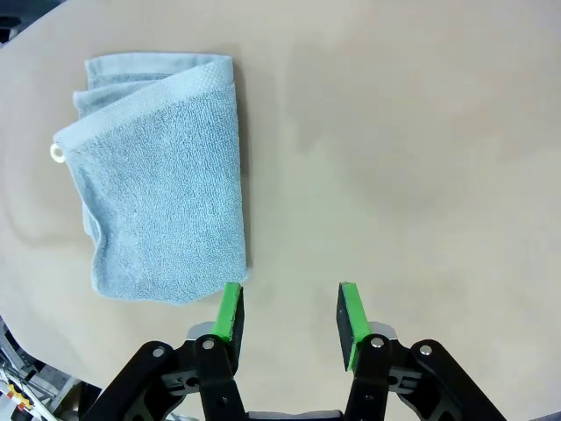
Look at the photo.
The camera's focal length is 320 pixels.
Which has the lower depth value, the spot at 46,176 or the spot at 33,66? Answer in a sentence.
From the camera's viewpoint, the closer of the spot at 46,176 and the spot at 33,66 is the spot at 33,66.
What distance separates the spot at 102,310 from the spot at 33,66? Answer in a sentence.
The 3D distance between the spot at 102,310 and the spot at 33,66 comes to 32.3cm.
Along the viewing direction, how far away is the spot at 521,119? Answer in a sentence.
The camera sees the spot at 521,119 at a depth of 18.2cm.
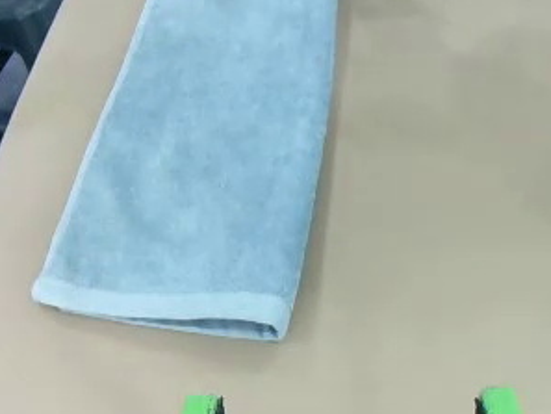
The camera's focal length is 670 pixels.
Which has the lower depth value, the spot at 485,32 or the spot at 529,309? Answer in a sentence.
From the camera's viewpoint, the closer of the spot at 485,32 and the spot at 529,309 is the spot at 529,309.
What distance separates the spot at 485,32 from the spot at 71,192? Answer in a sentence.
The 3D distance between the spot at 485,32 and the spot at 71,192 comes to 36.6cm.
Along the viewing direction, how far away is the spot at 217,60? Answer in a sentence.
The camera sees the spot at 217,60 at a depth of 54.4cm.
